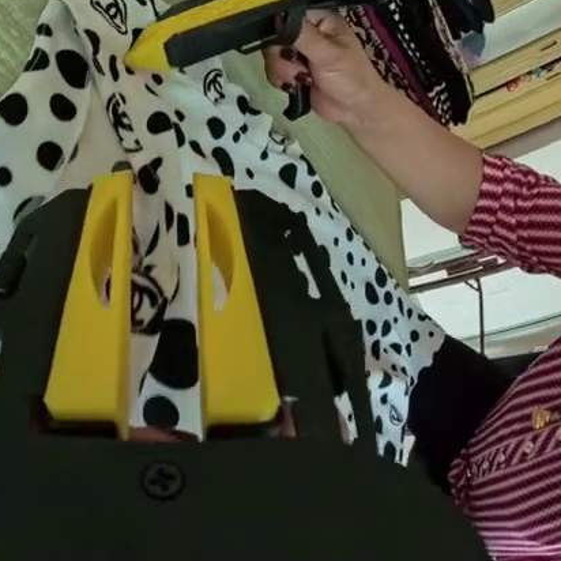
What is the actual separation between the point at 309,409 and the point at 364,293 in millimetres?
453

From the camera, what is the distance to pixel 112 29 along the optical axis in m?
0.20

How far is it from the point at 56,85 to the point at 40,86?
0.039 ft

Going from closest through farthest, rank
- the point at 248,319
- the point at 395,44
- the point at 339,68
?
the point at 248,319 < the point at 339,68 < the point at 395,44

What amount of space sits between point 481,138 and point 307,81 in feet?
5.78

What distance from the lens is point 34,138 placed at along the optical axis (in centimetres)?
15.9

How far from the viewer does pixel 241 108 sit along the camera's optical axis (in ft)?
1.08

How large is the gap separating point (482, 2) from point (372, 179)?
0.81 metres

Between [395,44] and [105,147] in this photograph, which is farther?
[395,44]

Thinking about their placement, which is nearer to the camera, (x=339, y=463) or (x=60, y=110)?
(x=339, y=463)

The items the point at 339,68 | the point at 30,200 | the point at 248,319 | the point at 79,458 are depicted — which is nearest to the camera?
the point at 79,458

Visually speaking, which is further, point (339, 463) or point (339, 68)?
point (339, 68)

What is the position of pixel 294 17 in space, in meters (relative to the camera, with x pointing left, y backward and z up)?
(-0.018, -0.210, 0.164)

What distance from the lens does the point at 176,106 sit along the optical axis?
0.869 ft

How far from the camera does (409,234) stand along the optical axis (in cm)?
217.1

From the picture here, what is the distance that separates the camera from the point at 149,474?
0.176 feet

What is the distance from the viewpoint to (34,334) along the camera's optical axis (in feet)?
0.22

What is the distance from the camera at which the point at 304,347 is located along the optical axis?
0.08 m

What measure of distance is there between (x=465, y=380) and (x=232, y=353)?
69.3 cm

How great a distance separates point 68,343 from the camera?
0.225 feet

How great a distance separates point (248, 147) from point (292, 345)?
29.4 centimetres

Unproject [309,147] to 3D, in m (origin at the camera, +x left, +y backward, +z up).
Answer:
(-0.041, -0.465, 0.162)

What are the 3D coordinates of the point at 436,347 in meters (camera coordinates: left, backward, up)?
(-0.265, -0.644, -0.119)
